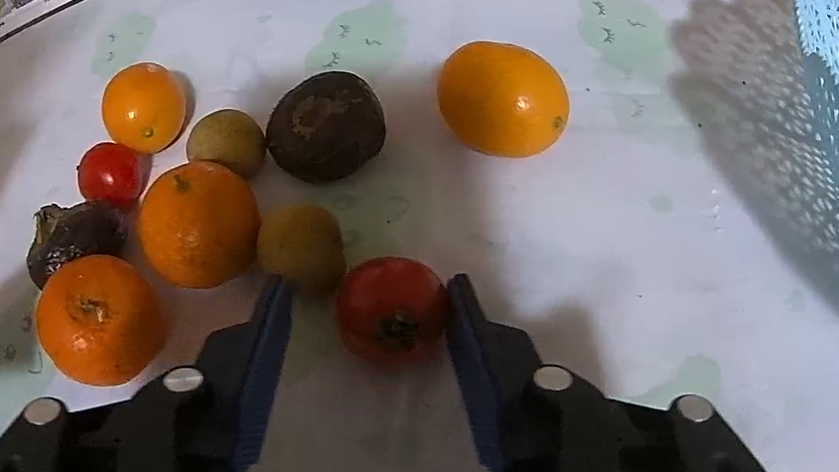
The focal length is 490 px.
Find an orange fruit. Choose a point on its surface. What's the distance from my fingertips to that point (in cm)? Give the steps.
Where the fingertips would meet: at (367, 301), depth ~ 12.9 cm
Orange fruit: at (502, 97), depth ~ 13.9 cm
Ahead = object depth - fingertip depth = 13.9 - 12.9 = 1.0 cm
Right of the fingertips ~ 4.0 cm
Down from the fingertips ~ -5.7 cm
Total distance = sqrt(ahead**2 + right**2 + down**2) = sqrt(1.0**2 + 4.0**2 + (-5.7)**2) = 7.0 cm
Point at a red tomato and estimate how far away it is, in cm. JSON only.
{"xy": [392, 304], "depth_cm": 10.9}
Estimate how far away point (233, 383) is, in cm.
7.8
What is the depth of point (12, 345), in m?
0.142
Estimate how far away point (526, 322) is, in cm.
12.2
